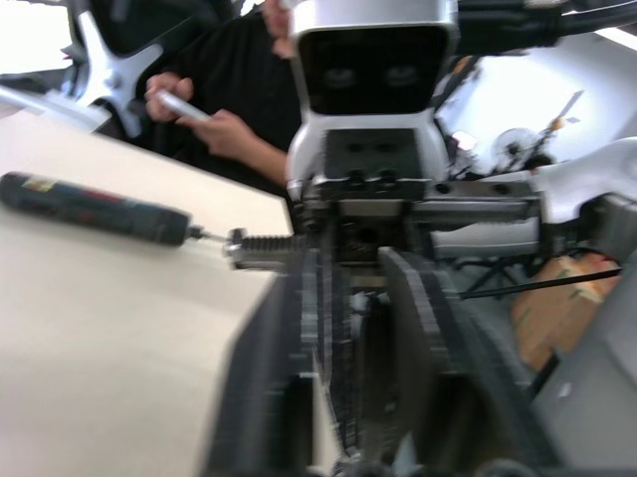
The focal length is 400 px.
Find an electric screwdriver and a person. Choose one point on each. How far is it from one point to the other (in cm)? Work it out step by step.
Electric screwdriver: at (95, 207), depth ≈ 37.1 cm
Person: at (215, 119), depth ≈ 85.8 cm
Difference in the image plane ≈ 22.7 cm
Depth difference = 85.8 − 37.1 = 48.7 cm
Straight-line distance = √(difference in the image plane² + depth difference²) = √(22.7² + 48.7²) = 53.7 cm
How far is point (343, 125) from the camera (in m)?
0.139
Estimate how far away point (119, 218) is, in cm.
38.1
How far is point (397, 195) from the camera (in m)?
0.128
